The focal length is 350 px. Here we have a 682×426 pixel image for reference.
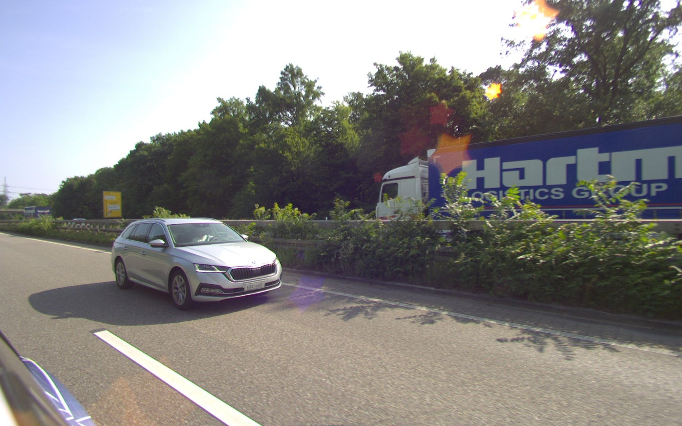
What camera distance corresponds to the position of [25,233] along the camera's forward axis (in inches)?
1373

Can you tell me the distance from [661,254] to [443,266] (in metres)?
3.34

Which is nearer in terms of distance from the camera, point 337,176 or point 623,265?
point 623,265

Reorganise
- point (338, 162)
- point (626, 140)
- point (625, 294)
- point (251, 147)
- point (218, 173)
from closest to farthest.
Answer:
point (625, 294), point (626, 140), point (338, 162), point (251, 147), point (218, 173)

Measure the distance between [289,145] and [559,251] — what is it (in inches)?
1881

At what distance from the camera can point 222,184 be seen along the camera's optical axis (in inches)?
2446

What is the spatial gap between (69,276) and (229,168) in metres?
60.7

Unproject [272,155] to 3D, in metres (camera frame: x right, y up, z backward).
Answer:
(-9.05, 7.77, -50.54)

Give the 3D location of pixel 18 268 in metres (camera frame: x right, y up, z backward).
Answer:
(-10.13, -1.75, -11.32)

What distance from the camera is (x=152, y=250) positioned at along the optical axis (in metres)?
7.46

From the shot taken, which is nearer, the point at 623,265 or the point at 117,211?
the point at 623,265

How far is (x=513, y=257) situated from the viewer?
5.88 meters

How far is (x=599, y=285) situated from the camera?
5.09 meters

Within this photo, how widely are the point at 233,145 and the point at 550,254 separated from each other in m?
65.2

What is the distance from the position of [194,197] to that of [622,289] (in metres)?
67.0

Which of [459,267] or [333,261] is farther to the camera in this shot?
[333,261]

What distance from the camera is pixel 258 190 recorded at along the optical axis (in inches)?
2231

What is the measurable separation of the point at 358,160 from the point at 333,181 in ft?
14.5

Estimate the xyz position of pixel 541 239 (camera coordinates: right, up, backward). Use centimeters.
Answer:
(346, -45, -595)

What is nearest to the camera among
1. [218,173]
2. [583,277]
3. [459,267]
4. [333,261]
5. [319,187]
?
[583,277]

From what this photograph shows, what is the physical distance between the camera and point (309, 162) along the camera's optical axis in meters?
53.6

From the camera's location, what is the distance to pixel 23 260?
1339 centimetres

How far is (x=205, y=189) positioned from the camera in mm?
63664
